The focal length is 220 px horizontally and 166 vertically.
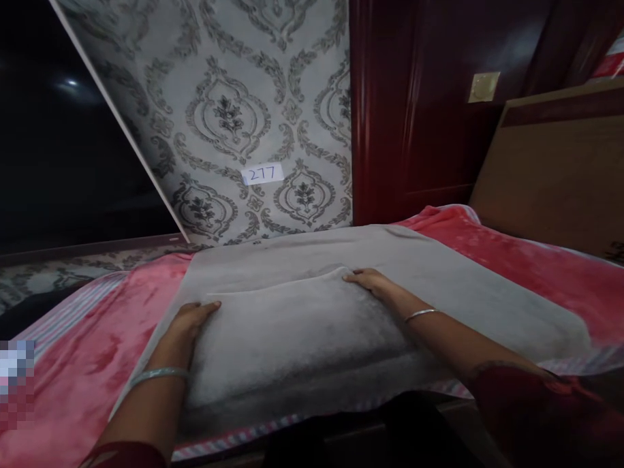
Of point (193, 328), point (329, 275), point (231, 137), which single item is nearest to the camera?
point (193, 328)

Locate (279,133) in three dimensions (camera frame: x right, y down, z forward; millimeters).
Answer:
(-95, -384, 644)

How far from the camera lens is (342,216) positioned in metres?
0.863

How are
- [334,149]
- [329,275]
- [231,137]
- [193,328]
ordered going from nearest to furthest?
[193,328], [329,275], [231,137], [334,149]

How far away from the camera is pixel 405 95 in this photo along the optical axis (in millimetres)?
663

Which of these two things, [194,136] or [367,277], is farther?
[194,136]

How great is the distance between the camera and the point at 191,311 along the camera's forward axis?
38.7 centimetres

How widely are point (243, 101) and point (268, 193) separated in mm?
322

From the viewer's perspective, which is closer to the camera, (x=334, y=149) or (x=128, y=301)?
(x=128, y=301)

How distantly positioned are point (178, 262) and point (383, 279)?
24.88 inches

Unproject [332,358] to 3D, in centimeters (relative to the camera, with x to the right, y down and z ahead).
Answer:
(3.2, 25.7, 34.2)

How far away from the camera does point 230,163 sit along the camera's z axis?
0.654m

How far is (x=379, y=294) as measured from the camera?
429mm

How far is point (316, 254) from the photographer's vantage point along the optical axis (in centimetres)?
67.9

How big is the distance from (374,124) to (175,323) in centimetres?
81.7

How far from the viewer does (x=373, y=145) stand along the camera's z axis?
707 millimetres

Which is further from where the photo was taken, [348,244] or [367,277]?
[348,244]

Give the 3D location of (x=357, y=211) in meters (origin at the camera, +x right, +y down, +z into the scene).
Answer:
(0.169, -0.109, 0.846)

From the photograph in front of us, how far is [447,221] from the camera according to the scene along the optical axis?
854 mm

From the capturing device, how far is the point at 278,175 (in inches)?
28.03

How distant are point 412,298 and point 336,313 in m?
0.142

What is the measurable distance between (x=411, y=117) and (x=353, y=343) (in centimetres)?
80.3

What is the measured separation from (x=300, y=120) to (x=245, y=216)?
419mm
